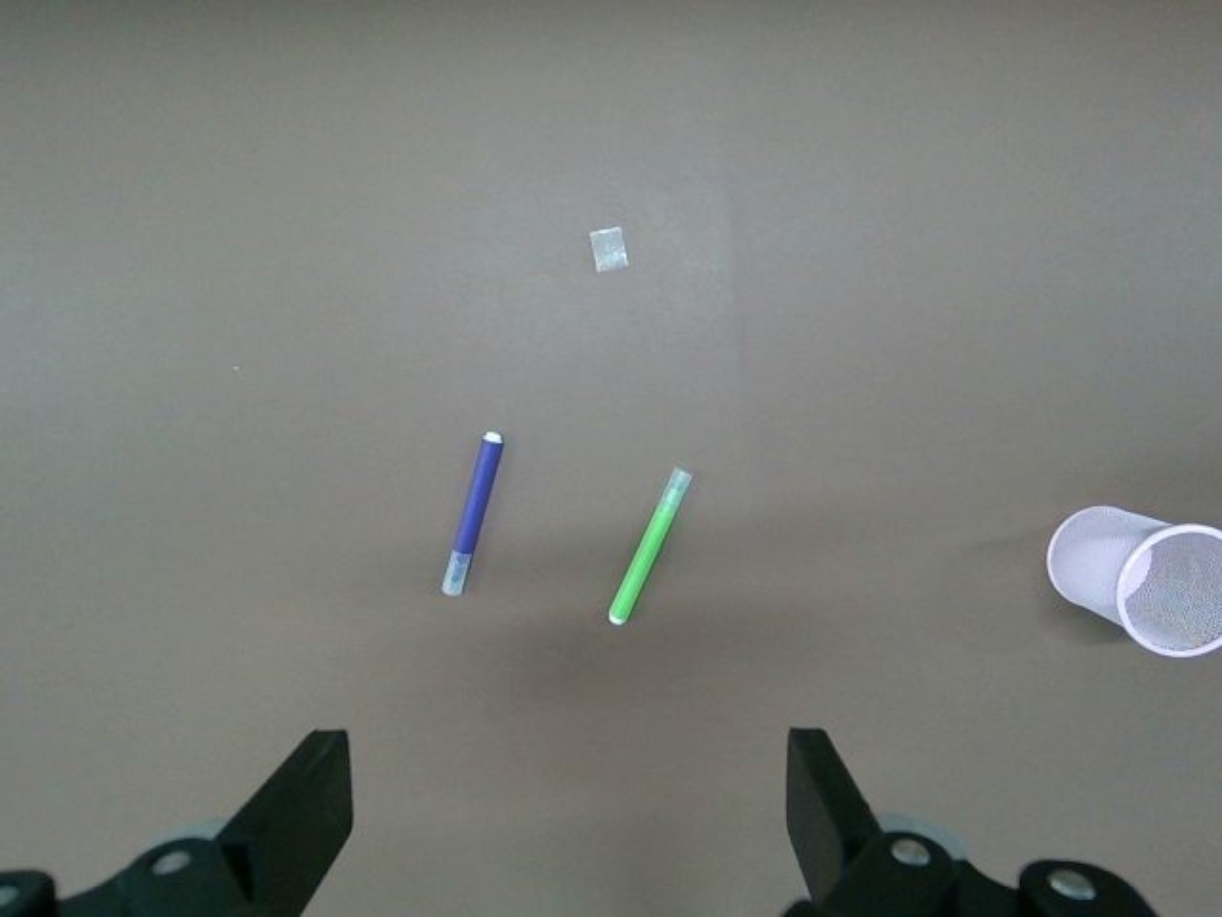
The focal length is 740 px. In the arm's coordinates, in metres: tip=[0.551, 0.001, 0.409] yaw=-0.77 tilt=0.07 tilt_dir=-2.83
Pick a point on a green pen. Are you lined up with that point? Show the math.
Green pen: pixel (655, 533)
Going straight down, the gripper lands at: (620, 469)
Gap right in the image ≈ 0.027 m
Gap up in the image ≈ -0.049 m
Image right, in the arm's axes = (cos(yaw), sin(yaw)) = (cos(-0.77), sin(-0.77)) = (0.718, -0.696)
Image up, in the arm's axes = (-sin(yaw), cos(yaw)) = (0.696, 0.718)
Move = gap right × image right + gap up × image up = 0.027 × (0.718, -0.696) + (-0.049) × (0.696, 0.718) = (-0.015, -0.054) m
Goal = tip + move = (0.551, 0.001) + (-0.015, -0.054) = (0.536, -0.053) m
Length of the move = √((-0.015)² + (-0.054)²) = 0.056 m
Lined up (within 0.02 m)? 0.056 ≥ 0.02, so no
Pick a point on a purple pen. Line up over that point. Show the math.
Purple pen: pixel (489, 447)
Going straight down, the gripper lands at: (620, 469)
Gap right in the image ≈ -0.099 m
Gap up in the image ≈ 0.019 m
Image right, in the arm's axes = (cos(yaw), sin(yaw)) = (cos(-0.77), sin(-0.77)) = (0.718, -0.696)
Image up, in the arm's axes = (-sin(yaw), cos(yaw)) = (0.696, 0.718)
Move = gap right × image right + gap up × image up = -0.099 × (0.718, -0.696) + 0.019 × (0.696, 0.718) = (-0.058, 0.083) m
Goal = tip + move = (0.551, 0.001) + (-0.058, 0.083) = (0.493, 0.084) m
Length of the move = √((-0.058)² + 0.083²) = 0.101 m
Lined up before the move (within 0.02 m)? 0.101 ≥ 0.02, so no
